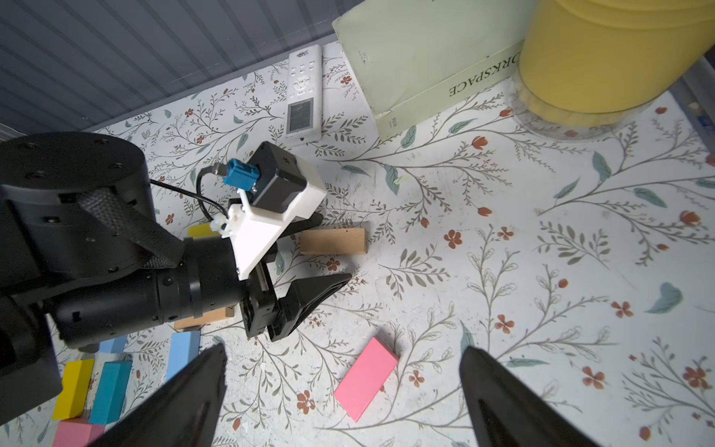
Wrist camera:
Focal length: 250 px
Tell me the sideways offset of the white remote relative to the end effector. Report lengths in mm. 65mm left
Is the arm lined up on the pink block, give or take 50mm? No
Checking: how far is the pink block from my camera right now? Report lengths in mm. 223mm
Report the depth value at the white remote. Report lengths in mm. 353mm
